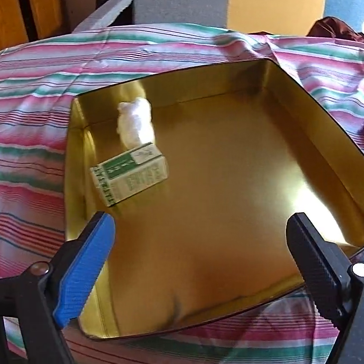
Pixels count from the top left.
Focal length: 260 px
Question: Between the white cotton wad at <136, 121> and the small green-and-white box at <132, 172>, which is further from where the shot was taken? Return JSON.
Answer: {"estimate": "white cotton wad"}

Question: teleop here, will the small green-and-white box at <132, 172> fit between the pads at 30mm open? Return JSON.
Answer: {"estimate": false}

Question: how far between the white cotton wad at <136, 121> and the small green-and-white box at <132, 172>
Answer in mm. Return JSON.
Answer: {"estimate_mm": 70}

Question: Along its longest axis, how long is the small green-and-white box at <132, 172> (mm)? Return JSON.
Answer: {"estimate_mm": 72}

